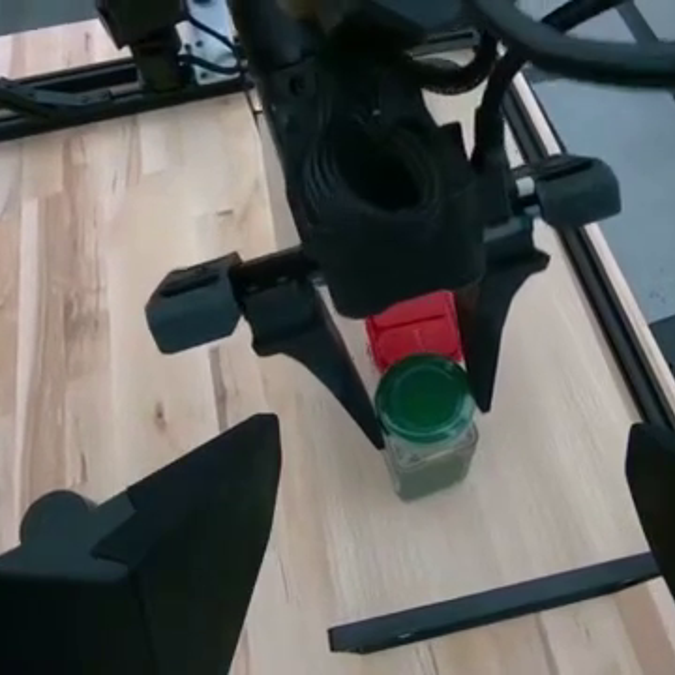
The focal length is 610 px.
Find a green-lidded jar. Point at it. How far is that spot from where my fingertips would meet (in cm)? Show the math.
Where the fingertips would meet: pixel (458, 447), depth: about 10.9 cm
Green-lidded jar: pixel (424, 400), depth: about 27.1 cm
Ahead = object depth - fingertip depth = 27.1 - 10.9 = 16.2 cm
Right of the fingertips: about 0.1 cm
Down from the fingertips: about 0.6 cm
Distance = sqrt(ahead^2 + right^2 + down^2) = sqrt(16.2^2 + 0.1^2 + 0.6^2) = 16.2 cm
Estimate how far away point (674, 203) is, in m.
1.687
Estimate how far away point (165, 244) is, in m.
0.624
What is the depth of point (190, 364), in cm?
56.2
